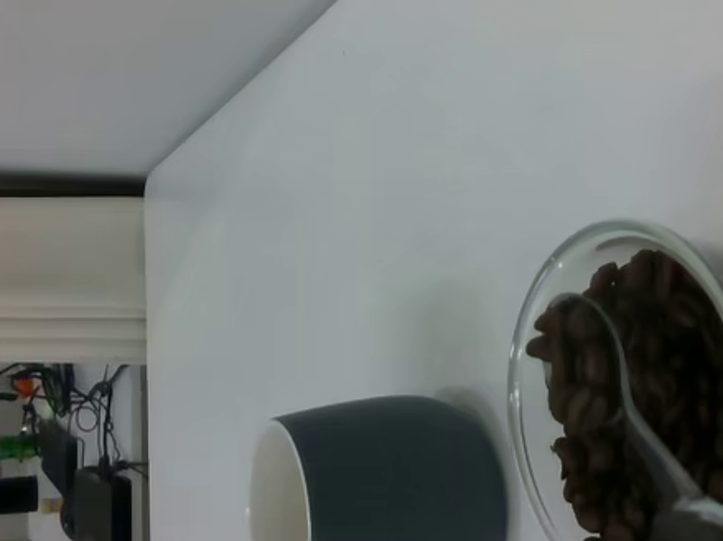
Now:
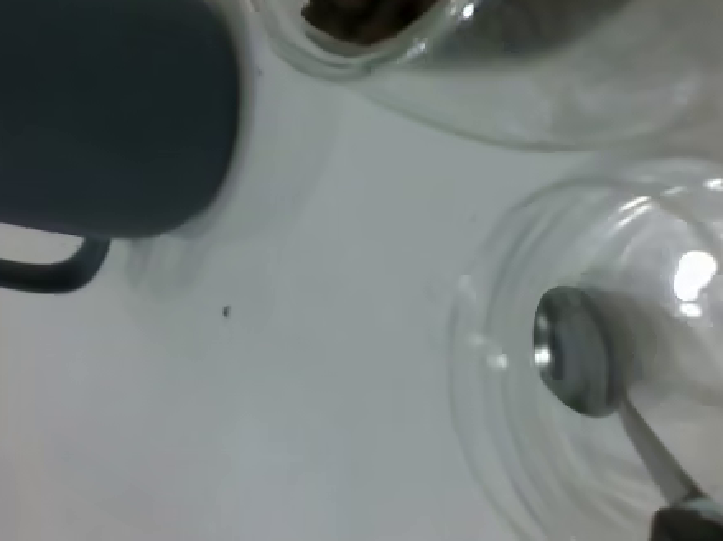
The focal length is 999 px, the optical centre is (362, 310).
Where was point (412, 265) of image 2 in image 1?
out of view
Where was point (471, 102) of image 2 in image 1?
hidden
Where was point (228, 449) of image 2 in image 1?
out of view
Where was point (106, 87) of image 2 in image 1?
[409, 514]
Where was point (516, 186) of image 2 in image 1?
out of view
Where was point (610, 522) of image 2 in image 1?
out of view
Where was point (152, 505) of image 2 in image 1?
out of view
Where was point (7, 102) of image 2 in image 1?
out of view
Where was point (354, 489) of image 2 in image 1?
out of view
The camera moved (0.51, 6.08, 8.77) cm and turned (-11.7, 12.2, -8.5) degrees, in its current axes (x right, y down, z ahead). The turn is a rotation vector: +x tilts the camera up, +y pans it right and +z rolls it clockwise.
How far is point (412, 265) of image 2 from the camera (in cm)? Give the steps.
Match in image 1: out of view, so can't triangulate
Depth by eye ~ 26.3 cm
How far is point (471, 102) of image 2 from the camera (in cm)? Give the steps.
Match in image 1: hidden, so can't triangulate
Depth by eye ~ 24.6 cm
